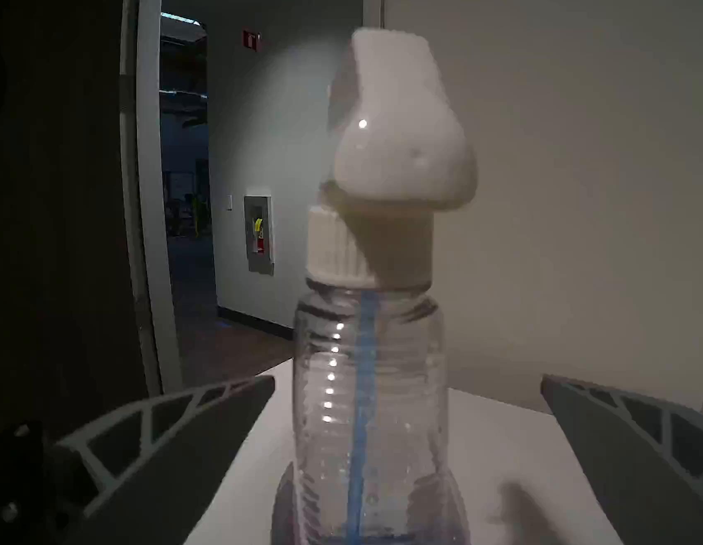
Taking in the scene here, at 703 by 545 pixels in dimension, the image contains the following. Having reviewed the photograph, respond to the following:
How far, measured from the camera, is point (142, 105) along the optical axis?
1.176 meters

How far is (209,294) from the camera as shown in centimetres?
427.9

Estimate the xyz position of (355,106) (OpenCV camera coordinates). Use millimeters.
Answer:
(0, -28, 68)

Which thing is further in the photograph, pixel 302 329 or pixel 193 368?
pixel 193 368

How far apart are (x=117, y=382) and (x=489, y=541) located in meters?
1.246

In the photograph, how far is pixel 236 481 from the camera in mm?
326

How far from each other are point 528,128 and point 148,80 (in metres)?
1.180

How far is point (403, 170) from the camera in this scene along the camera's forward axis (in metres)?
0.062

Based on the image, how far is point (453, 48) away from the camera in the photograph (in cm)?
47.4

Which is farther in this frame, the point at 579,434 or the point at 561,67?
the point at 561,67

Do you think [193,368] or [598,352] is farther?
[193,368]

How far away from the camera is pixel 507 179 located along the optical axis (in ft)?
1.503

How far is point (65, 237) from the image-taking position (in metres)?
1.040

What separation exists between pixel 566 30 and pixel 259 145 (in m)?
2.936

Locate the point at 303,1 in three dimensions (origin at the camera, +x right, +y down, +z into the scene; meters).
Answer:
(-0.349, -1.798, 2.543)

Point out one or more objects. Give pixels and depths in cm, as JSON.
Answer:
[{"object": "white table", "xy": [538, 439], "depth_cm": 36.7}, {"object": "cleaner bottle", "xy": [371, 434], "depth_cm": 9.1}]

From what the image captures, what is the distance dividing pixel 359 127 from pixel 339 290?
0.038 meters

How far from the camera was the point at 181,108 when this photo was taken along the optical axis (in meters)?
4.024
